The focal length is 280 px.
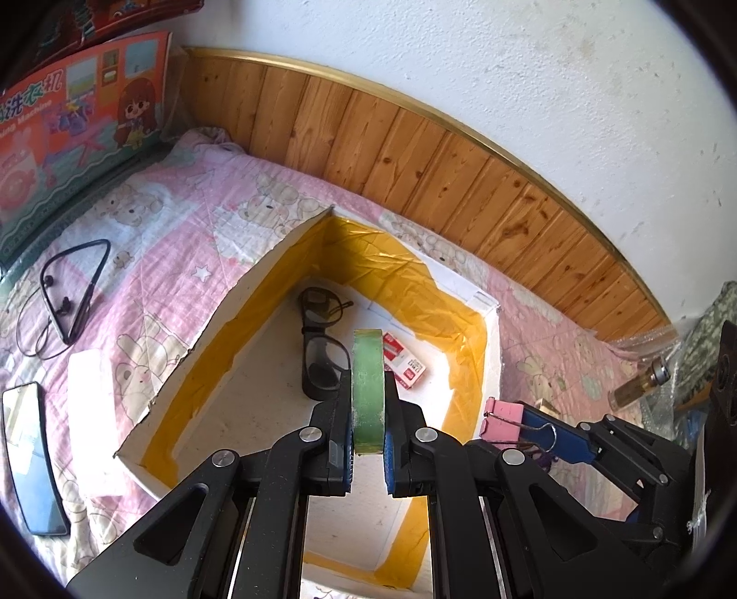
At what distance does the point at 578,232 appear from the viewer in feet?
1.548

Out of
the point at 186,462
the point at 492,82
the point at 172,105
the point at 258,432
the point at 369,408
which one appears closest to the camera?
the point at 369,408

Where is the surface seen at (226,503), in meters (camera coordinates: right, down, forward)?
(-0.034, 0.048, 0.051)

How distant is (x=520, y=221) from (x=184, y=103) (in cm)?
79.2

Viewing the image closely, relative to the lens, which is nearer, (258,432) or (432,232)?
(258,432)

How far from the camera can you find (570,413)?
414mm

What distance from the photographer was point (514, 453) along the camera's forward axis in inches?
2.61

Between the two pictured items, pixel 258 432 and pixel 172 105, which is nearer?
pixel 258 432

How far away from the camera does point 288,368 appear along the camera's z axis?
0.295 m

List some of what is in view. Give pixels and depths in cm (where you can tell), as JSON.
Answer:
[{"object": "bed", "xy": [194, 239], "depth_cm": 34.5}, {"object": "white cardboard box", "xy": [221, 322], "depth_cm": 19.5}, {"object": "dark phone", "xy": [32, 455]}, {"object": "black neckband earphone", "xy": [74, 295]}, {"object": "white flat packet", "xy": [89, 382]}]

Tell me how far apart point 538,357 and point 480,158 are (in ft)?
1.282

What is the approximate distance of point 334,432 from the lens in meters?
0.080

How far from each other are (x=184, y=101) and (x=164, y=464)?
2.291 feet

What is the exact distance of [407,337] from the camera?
0.379 m

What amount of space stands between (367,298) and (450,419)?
0.183 meters

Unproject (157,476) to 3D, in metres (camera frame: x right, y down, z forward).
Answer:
(-0.145, 0.120, 0.133)

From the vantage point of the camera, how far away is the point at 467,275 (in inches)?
20.75

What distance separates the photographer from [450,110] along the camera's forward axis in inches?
15.65
